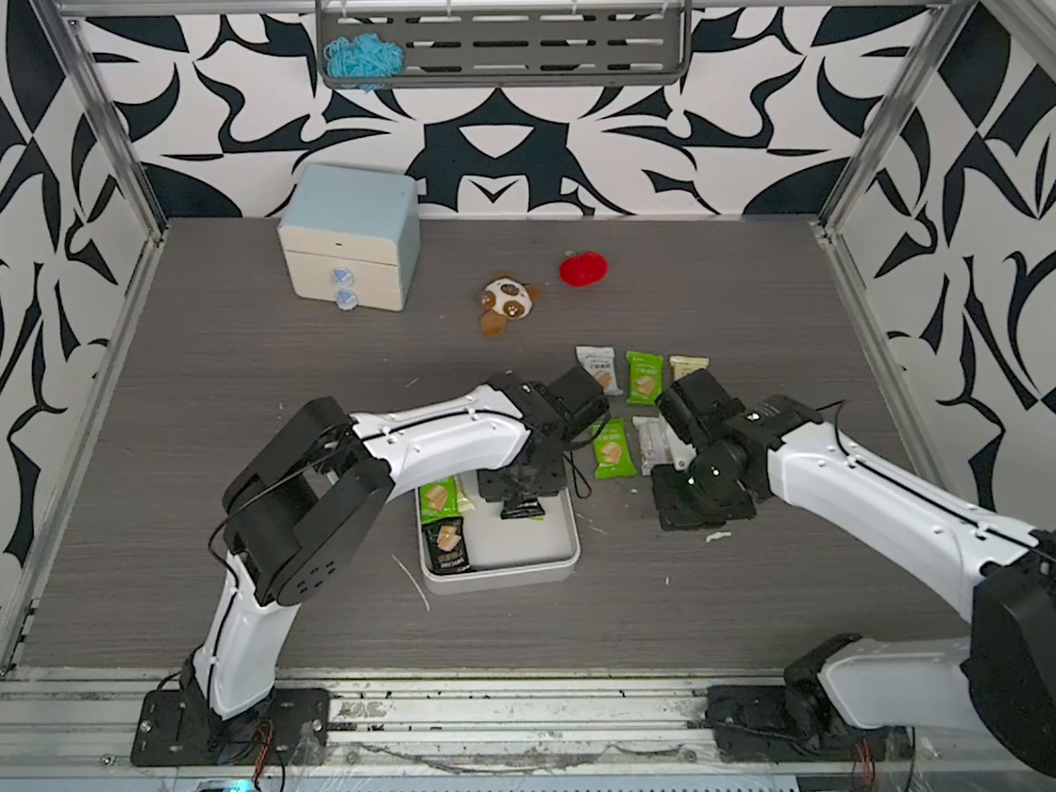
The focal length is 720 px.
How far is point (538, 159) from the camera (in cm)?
116.4
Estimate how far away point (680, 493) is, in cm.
76.4
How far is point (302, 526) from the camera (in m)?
0.508
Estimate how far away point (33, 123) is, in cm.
93.1
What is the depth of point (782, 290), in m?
1.148
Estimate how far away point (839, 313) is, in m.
1.118
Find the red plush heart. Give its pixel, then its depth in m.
(587, 269), 1.137 m
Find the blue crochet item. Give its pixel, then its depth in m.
(367, 58), 0.921 m
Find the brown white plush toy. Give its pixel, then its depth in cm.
(506, 297), 108.2 cm
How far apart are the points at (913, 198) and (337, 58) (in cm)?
85.2
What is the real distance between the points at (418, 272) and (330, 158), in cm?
23.7
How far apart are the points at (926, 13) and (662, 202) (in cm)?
44.9
